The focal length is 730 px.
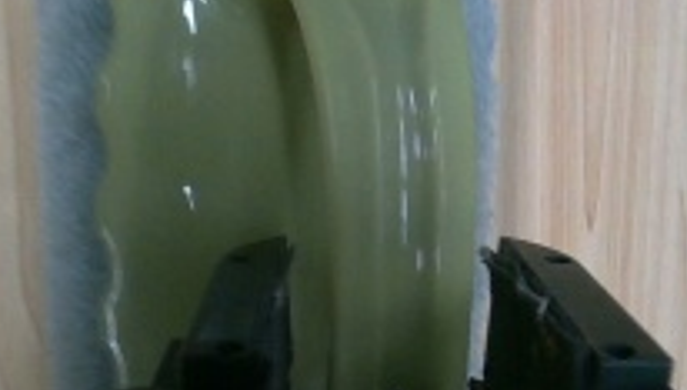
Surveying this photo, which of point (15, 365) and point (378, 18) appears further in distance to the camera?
point (15, 365)

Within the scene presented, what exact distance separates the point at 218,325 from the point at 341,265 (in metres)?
0.017

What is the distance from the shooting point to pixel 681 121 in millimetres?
253

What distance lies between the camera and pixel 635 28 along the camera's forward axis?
0.235m

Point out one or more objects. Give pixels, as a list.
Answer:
- translucent green oval brush [281, 205]

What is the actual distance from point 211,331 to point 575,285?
45 millimetres

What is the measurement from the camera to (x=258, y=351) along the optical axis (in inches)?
2.89

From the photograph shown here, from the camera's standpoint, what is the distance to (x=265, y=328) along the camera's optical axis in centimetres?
7.8

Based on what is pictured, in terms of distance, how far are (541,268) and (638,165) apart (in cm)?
16.4

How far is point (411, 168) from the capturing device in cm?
8.9

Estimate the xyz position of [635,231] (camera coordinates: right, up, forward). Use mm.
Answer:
(97, -13, 244)

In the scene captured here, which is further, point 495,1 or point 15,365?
point 495,1

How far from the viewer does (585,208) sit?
0.229 meters

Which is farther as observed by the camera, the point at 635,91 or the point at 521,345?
the point at 635,91

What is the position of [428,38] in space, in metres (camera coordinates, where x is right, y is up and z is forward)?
(0.010, 0.019, 0.092)

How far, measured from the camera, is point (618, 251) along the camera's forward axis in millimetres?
240

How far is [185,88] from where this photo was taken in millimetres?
108
